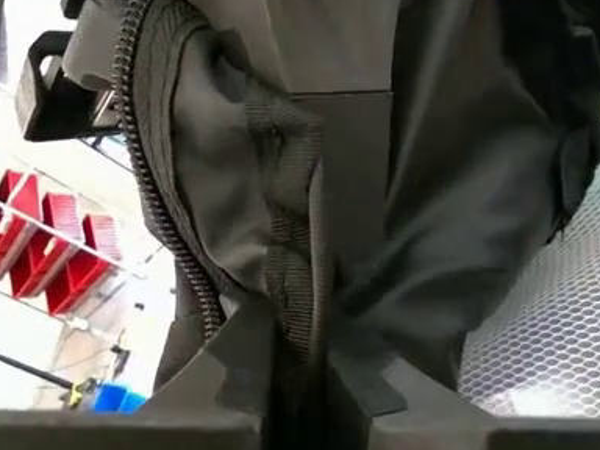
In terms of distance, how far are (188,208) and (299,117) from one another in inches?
1.09

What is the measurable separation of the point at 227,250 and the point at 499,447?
0.069m

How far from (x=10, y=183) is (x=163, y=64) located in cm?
373.3

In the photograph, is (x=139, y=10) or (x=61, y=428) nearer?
(x=61, y=428)

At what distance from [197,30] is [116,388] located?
2803mm

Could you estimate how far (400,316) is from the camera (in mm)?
116

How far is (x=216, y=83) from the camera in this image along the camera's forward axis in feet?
0.311

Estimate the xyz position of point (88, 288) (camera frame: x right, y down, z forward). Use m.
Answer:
(-1.633, 0.487, 3.719)

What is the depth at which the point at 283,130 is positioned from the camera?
9.4 cm

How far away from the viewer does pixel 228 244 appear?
0.325 feet

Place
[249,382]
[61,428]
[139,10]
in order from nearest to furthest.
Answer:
1. [61,428]
2. [249,382]
3. [139,10]

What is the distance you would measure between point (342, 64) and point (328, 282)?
0.131 ft

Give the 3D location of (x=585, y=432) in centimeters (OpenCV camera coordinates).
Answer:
(2.0, 1.4, 3.7)

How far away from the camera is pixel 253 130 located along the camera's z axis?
9.4 cm

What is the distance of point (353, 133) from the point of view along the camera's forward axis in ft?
0.324

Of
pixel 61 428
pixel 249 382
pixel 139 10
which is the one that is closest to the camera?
pixel 61 428

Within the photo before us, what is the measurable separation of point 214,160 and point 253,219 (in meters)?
0.014

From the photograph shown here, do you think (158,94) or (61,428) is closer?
(61,428)

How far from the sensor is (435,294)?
0.121m

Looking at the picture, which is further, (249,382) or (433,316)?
(433,316)

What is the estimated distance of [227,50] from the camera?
0.097 meters

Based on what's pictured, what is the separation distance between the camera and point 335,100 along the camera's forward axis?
9.6 centimetres

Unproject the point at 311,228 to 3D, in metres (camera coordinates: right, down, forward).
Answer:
(0.002, 0.001, 0.093)
